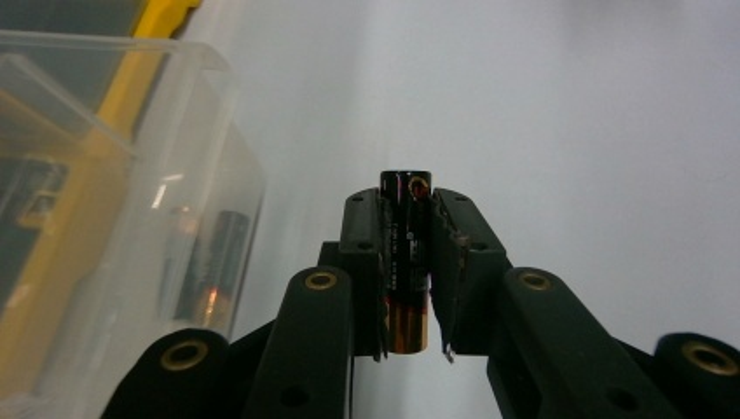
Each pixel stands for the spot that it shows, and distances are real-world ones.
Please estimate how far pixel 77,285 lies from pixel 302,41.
18.9 cm
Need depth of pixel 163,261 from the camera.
10.1 cm
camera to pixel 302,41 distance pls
24.4 cm
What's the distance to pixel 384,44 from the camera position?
23.5 cm
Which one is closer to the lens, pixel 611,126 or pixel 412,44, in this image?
pixel 611,126
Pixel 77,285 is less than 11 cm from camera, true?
no
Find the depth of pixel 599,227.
18.0 cm
